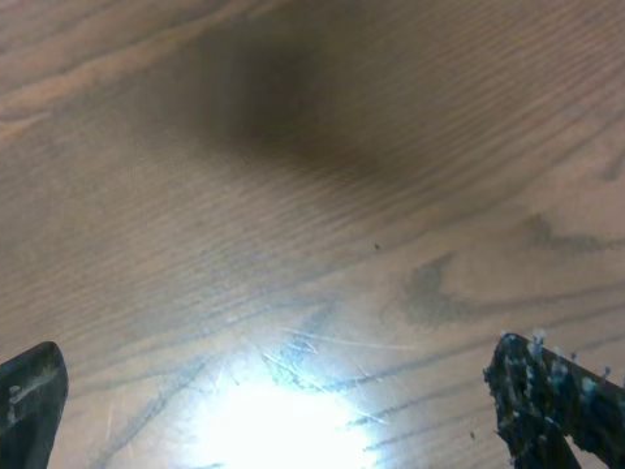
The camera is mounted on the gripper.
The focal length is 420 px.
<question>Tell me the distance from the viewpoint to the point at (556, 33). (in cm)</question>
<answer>Looks like 26.5cm.</answer>
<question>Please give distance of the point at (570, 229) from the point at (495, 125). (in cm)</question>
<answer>Roughly 7.5cm.</answer>
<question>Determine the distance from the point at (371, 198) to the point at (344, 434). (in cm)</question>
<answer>That's roughly 14.1cm.</answer>
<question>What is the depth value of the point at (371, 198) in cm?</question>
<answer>Its depth is about 25.7cm.</answer>
